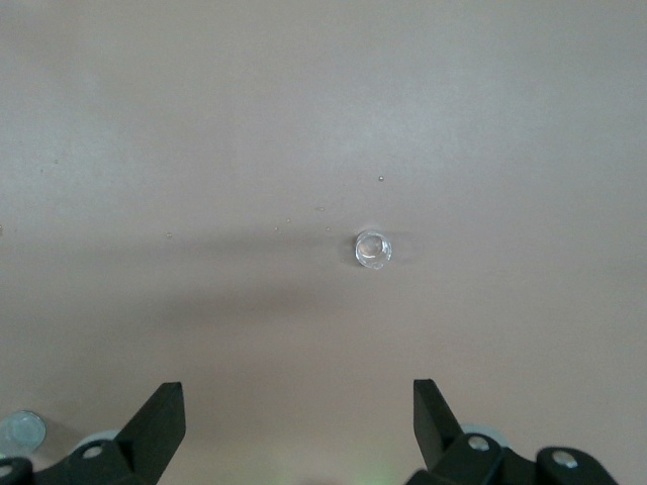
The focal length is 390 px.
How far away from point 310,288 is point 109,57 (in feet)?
1.51

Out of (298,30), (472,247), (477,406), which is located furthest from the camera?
(477,406)

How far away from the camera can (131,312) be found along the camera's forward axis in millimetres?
642

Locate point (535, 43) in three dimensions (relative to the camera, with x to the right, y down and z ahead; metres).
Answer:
(0.303, -0.290, 0.560)

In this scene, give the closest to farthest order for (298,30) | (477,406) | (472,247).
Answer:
(298,30) < (472,247) < (477,406)

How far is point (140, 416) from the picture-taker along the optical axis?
13.7cm

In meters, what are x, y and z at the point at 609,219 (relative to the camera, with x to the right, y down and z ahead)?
(0.438, -0.038, 0.599)

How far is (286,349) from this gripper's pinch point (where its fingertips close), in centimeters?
49.9

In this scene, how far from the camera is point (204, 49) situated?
0.57 metres

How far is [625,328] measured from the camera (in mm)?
628

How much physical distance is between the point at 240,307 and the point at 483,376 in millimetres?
419

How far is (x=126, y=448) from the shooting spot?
11.8 centimetres

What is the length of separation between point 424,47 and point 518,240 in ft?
1.06

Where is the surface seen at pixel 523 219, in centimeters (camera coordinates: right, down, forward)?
(30.6, -3.8, 60.3)

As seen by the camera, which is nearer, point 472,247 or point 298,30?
point 298,30

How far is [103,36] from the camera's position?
56.9 centimetres

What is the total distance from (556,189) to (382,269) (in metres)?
0.29

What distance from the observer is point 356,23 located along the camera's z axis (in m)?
0.56

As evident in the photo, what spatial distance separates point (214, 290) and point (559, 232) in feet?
1.81

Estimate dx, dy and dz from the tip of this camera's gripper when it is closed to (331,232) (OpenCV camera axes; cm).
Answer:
(1.9, -7.7, 44.9)

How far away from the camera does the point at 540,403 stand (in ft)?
2.15

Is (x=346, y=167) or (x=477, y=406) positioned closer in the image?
(x=346, y=167)

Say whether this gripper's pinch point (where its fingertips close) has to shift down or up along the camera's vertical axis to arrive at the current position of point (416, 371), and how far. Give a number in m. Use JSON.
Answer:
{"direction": "down", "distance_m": 0.152}

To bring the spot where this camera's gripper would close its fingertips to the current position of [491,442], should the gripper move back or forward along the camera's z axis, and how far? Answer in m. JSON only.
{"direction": "back", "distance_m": 0.059}

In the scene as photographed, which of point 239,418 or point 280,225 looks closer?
point 280,225

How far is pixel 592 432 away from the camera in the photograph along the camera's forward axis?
26.02 inches

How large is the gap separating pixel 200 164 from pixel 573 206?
57.7cm
